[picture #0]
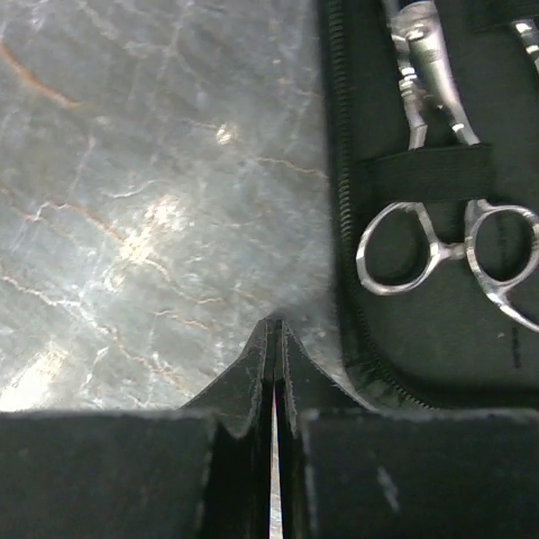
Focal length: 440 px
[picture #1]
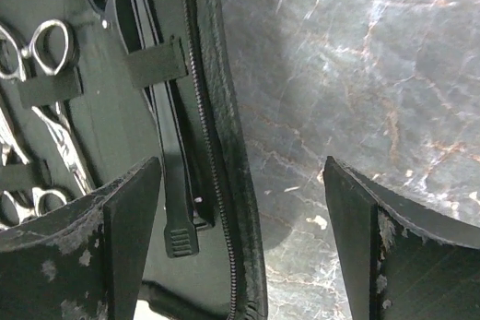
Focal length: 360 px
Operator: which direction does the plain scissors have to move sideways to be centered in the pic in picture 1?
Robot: Right
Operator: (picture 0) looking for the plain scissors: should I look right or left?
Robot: Right
